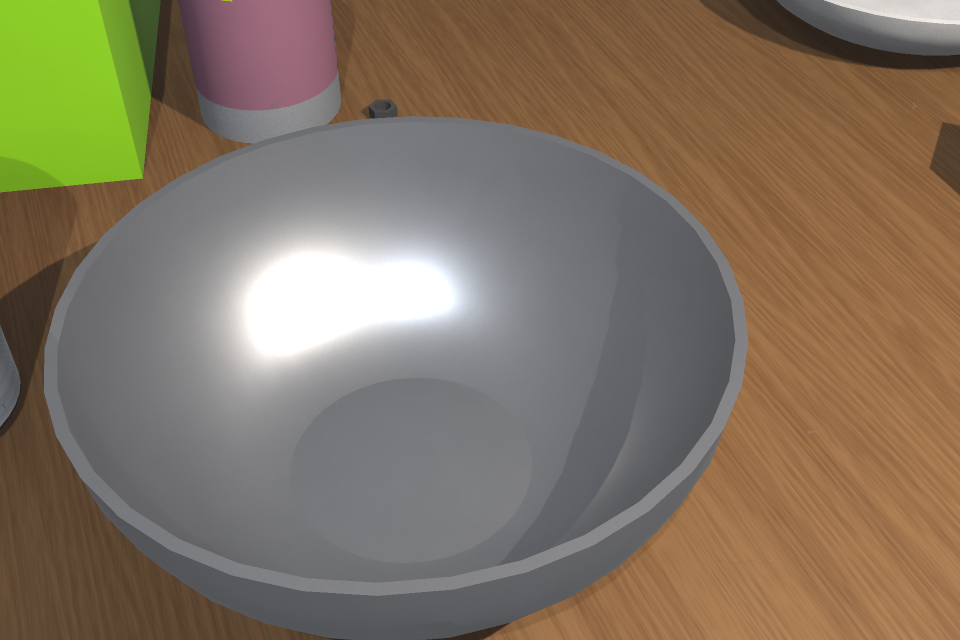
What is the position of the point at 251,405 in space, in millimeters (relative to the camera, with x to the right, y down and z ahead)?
(-66, 25, 337)

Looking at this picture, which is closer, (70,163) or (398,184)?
(398,184)

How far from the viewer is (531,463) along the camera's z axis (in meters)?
0.33

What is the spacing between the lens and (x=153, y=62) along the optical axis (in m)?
0.50

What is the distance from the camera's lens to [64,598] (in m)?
0.30

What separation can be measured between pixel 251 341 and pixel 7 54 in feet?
0.47

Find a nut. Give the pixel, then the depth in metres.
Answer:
(382,109), 0.466 metres

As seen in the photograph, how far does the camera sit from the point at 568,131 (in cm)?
45.6

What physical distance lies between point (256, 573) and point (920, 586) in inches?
6.78

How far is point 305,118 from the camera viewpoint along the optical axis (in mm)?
451

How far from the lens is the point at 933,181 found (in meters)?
0.43

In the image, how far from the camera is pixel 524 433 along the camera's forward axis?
0.34 metres

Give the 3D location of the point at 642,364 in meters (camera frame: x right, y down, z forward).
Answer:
(0.045, 0.012, 0.325)

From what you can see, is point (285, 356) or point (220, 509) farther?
point (285, 356)

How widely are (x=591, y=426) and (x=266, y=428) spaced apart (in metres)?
0.09

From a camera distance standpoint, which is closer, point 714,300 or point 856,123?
point 714,300

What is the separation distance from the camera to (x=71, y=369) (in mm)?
283

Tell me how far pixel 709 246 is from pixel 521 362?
75 millimetres
